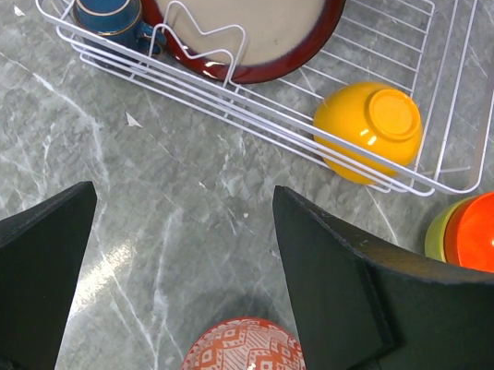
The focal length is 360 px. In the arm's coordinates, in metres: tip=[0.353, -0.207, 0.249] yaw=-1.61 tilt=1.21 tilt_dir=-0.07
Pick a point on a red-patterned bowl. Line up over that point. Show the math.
Red-patterned bowl: at (242, 342)
Going straight down, the gripper lands at: (174, 241)
Error right in the picture ~ 0.056 m
Error up in the picture ~ -0.085 m
Picture right, in the arm's axes = (cos(yaw), sin(yaw)) = (cos(-1.61), sin(-1.61)) = (-0.039, -0.999)
Picture up, in the arm's axes = (-sin(yaw), cos(yaw)) = (0.999, -0.039)
Move = error right * picture right + error up * picture up = 0.056 * (-0.039, -0.999) + (-0.085) * (0.999, -0.039) = (-0.087, -0.053) m
Target = tip + move = (0.353, -0.207) + (-0.087, -0.053) = (0.266, -0.260) m
Distance to move = sqrt((-0.087)**2 + (-0.053)**2) = 0.102 m
Lined up before moving (within 0.02 m)? 0.102 >= 0.02, so no
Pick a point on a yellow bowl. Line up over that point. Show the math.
Yellow bowl: at (371, 115)
Going straight down, the gripper lands at: (174, 241)
Error right in the picture ~ 0.181 m
Error up in the picture ~ 0.111 m
Picture right, in the arm's axes = (cos(yaw), sin(yaw)) = (cos(-1.61), sin(-1.61)) = (-0.039, -0.999)
Picture up, in the arm's axes = (-sin(yaw), cos(yaw)) = (0.999, -0.039)
Move = error right * picture right + error up * picture up = 0.181 * (-0.039, -0.999) + 0.111 * (0.999, -0.039) = (0.104, -0.185) m
Target = tip + move = (0.353, -0.207) + (0.104, -0.185) = (0.457, -0.392) m
Distance to move = sqrt(0.104**2 + (-0.185)**2) = 0.212 m
Lined up before moving (within 0.02 m)? 0.212 >= 0.02, so no
